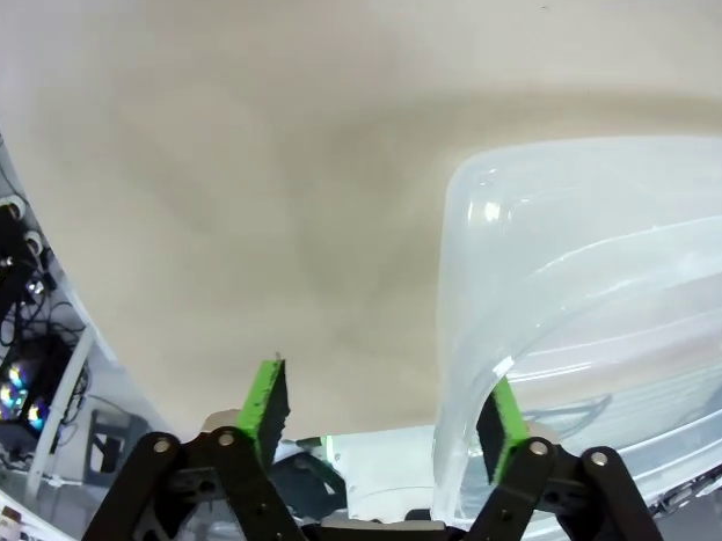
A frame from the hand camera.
Query: Which lies at the greater depth: the point at (203, 475) or the point at (110, 423)? Answer in a sentence.
Result: The point at (110, 423) is deeper.
Query: Compute the norm of the vector from the point at (370, 160) to the point at (41, 457). A rough figure will do. Tell me briefly.
Result: Just about 57 inches.
Query: depth from camera for the point at (62, 275)
A rough figure will do. Tell me briefly.
Result: Looks like 49 inches.
Query: Which is nearer to the camera, would you say: the point at (41, 457) or the point at (281, 181)? Tell me briefly.
Result: The point at (281, 181).
Query: Is the point at (370, 160) out past 2.6 inches from the camera? Reply YES or NO.
Result: YES
